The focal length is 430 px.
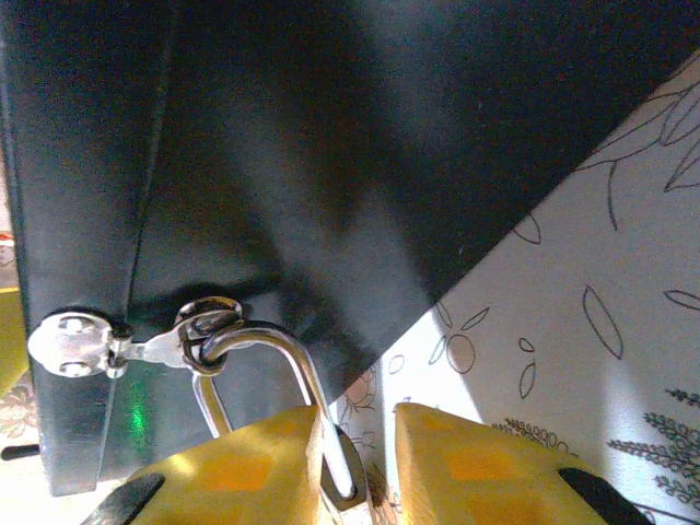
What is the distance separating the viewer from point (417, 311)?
0.111m

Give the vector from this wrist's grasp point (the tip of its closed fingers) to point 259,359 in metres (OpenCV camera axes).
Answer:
(-0.024, -0.012, 0.011)

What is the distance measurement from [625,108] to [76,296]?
0.094 metres

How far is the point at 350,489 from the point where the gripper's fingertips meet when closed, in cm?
3.6

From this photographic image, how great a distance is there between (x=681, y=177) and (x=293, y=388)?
0.100 m

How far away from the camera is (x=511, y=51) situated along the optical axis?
57 mm

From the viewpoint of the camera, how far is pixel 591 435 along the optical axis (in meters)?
0.074

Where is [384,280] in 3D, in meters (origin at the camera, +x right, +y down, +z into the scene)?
(0.007, 0.004, 0.094)

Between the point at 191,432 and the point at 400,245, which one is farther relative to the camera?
the point at 191,432

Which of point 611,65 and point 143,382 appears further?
point 143,382

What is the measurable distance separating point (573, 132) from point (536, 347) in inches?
1.61

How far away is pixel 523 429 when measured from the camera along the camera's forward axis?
0.282ft

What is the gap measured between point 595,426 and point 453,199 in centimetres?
4.7

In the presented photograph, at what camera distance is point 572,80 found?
63 mm

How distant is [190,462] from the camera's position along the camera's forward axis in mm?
67

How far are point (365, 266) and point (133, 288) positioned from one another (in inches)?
1.69

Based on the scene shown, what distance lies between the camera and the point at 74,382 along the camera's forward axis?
8.5 cm

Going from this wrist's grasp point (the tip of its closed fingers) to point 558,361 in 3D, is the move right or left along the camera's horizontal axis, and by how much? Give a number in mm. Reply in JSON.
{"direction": "right", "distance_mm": 38}

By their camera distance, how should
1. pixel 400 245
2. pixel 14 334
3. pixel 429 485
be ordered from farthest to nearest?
pixel 14 334
pixel 400 245
pixel 429 485

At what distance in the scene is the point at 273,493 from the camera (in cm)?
5.9

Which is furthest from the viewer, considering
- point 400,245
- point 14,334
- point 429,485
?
point 14,334

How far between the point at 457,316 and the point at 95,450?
10.8 cm

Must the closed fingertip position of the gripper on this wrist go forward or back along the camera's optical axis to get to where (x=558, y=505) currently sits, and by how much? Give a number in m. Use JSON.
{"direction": "back", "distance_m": 0.038}

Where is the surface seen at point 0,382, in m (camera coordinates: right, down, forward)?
(-0.099, 0.034, 0.118)

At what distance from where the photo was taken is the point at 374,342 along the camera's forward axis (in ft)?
0.393

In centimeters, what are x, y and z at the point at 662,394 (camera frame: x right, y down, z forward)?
(4.8, 2.0, 6.5)

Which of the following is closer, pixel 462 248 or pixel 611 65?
pixel 611 65
